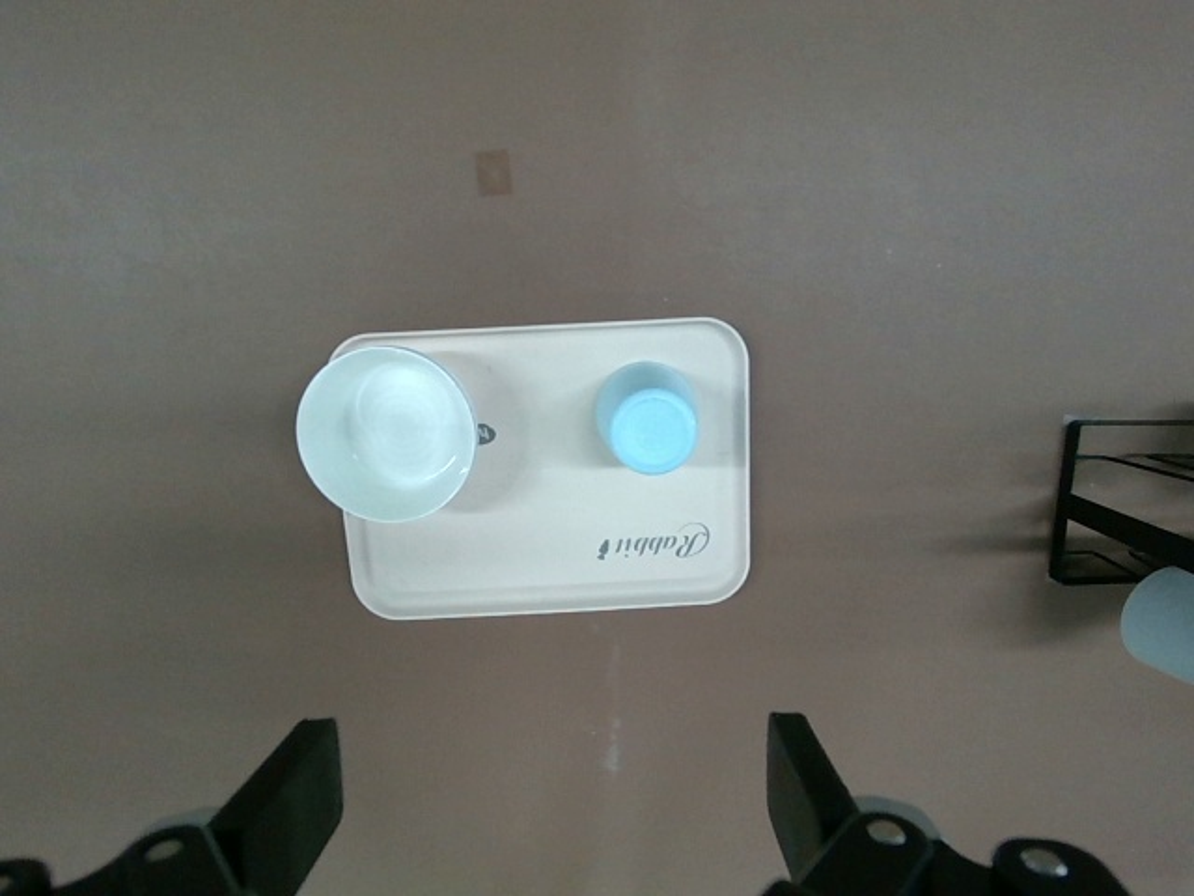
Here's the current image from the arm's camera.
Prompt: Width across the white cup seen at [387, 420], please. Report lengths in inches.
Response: Approximately 4.6 inches.

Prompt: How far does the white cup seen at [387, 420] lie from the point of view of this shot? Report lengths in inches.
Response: Roughly 20.4 inches from the viewpoint.

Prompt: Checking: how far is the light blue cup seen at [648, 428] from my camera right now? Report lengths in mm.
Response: Around 452 millimeters.

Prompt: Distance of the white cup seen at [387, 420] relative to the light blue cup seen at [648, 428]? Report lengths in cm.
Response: I get 19.5 centimeters.

